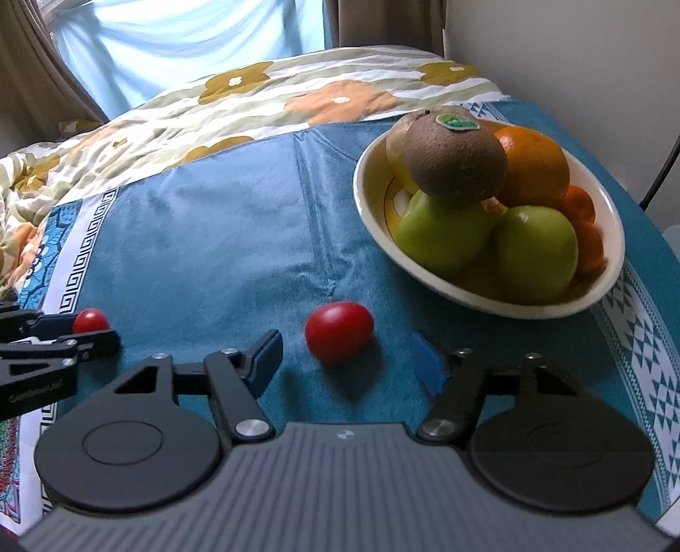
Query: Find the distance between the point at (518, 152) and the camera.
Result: It's about 5.9 inches away.
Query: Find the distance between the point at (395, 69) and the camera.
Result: It's about 34.9 inches away.
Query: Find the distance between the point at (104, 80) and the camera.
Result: It's about 40.6 inches away.
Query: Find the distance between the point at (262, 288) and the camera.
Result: It's about 7.9 inches away.
